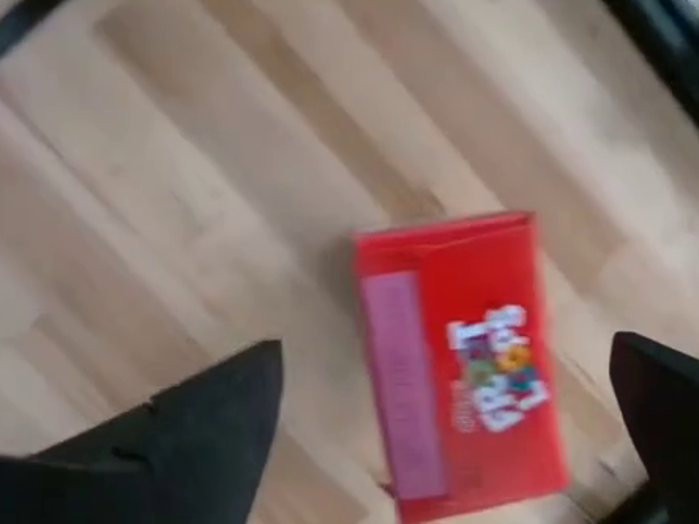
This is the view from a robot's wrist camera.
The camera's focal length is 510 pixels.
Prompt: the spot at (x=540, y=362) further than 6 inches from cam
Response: no

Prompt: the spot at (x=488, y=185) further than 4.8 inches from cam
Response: yes

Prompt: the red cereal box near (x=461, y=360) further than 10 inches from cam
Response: no

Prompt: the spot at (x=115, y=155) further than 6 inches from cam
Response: yes

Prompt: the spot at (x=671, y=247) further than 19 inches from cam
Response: no

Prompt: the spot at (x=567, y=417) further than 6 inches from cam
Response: yes

